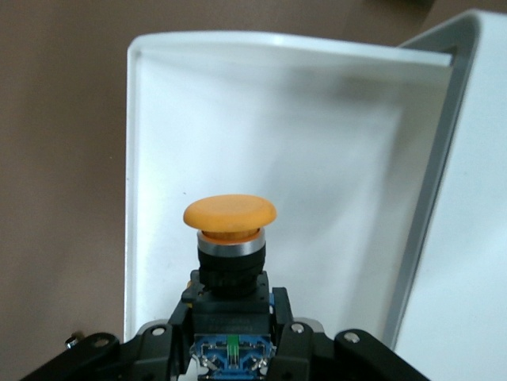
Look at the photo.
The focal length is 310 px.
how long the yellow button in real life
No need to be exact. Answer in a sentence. That's around 37 millimeters.
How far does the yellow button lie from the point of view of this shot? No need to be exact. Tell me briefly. Estimated at 121 millimeters.
